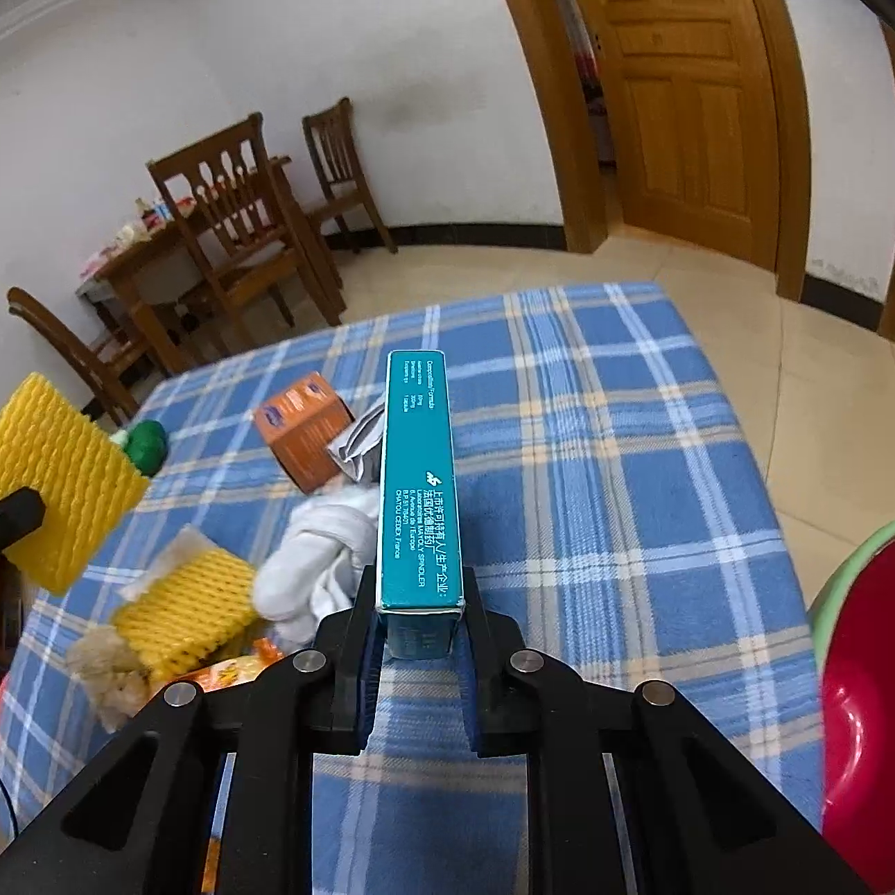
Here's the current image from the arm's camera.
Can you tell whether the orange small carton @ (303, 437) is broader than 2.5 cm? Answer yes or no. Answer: Yes
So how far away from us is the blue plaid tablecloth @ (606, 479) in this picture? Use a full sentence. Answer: From where the picture was taken, the blue plaid tablecloth @ (606, 479) is about 192 mm away.
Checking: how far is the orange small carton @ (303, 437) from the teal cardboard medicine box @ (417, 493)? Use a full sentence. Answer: The orange small carton @ (303, 437) and the teal cardboard medicine box @ (417, 493) sit about 139 mm from each other.
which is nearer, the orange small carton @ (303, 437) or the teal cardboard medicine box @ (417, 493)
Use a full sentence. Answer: In the comparison between the orange small carton @ (303, 437) and the teal cardboard medicine box @ (417, 493), the closer to the camera is the teal cardboard medicine box.
